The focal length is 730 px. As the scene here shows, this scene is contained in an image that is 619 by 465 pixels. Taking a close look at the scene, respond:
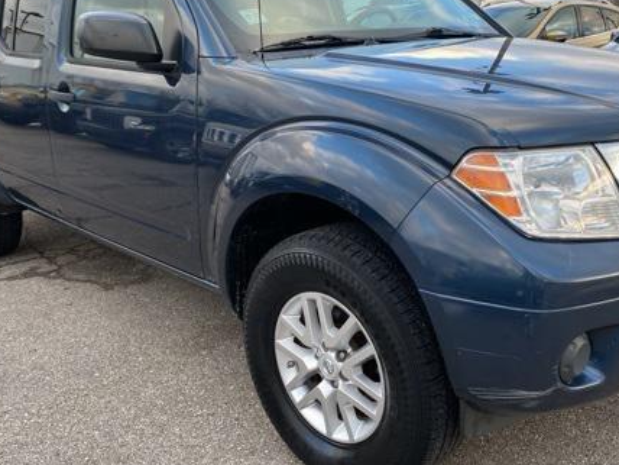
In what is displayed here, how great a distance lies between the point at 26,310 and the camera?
3959 millimetres

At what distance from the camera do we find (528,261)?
173 cm

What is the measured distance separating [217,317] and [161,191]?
105 centimetres

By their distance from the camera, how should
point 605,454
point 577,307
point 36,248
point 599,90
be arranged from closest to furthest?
point 577,307 → point 599,90 → point 605,454 → point 36,248

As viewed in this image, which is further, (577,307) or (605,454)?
(605,454)

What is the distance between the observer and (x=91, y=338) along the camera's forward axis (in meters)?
3.58

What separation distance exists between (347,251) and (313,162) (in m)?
0.28

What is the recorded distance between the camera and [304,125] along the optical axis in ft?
7.32

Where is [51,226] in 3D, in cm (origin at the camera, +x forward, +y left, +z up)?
(556, 191, 4)

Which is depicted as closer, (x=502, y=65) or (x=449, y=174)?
(x=449, y=174)

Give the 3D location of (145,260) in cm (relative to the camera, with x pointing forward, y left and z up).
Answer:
(321, 71, -12)

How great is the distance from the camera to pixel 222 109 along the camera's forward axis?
2.52 metres

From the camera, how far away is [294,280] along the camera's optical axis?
2268 mm

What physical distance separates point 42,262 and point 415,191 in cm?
348

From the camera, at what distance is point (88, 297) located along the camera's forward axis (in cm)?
412

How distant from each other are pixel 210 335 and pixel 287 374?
117 cm

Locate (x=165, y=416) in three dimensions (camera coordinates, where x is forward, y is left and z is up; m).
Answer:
(2.85, 0.55, -0.70)

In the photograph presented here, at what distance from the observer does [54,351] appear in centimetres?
346

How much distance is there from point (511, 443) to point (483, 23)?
1.93 metres

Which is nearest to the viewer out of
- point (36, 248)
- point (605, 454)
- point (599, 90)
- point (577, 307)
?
point (577, 307)

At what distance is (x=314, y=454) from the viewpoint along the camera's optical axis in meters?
2.38

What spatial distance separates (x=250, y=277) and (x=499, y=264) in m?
1.11
